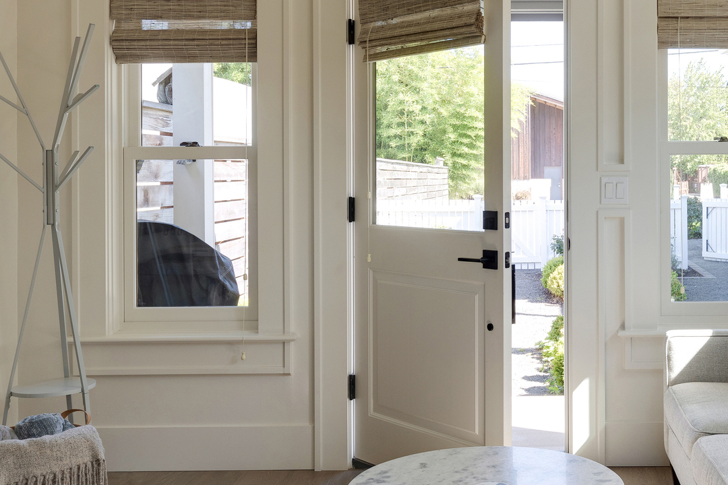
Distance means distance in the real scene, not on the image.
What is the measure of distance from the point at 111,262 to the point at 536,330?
3384 millimetres

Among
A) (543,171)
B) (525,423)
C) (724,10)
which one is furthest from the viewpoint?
(543,171)

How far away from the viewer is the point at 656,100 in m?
3.37

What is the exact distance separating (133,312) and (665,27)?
2631mm

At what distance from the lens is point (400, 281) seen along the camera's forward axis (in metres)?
3.52

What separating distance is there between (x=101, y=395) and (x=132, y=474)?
0.36m

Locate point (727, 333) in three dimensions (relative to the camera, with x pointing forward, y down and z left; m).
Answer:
(3.03, 0.35, -1.39)

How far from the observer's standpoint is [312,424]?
3.70 metres

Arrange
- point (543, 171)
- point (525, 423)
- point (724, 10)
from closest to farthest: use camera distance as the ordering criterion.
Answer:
point (724, 10), point (525, 423), point (543, 171)

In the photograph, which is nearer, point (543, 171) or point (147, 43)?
point (147, 43)

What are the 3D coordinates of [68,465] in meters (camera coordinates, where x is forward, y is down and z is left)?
(2.98, 0.74, 0.97)

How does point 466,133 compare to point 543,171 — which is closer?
point 466,133

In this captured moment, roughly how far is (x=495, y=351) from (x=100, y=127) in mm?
1942

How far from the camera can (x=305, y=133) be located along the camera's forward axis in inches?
142

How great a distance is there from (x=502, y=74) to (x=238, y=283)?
1540mm

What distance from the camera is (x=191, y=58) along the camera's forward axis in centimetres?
369

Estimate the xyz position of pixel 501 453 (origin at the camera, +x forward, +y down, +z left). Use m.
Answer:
(2.47, 0.63, -0.41)

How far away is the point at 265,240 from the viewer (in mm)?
3674

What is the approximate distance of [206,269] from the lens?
150 inches

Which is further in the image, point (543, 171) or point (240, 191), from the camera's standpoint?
point (543, 171)

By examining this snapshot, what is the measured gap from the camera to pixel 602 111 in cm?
338

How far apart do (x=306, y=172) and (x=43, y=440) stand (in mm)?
1418

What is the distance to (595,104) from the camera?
11.1 feet
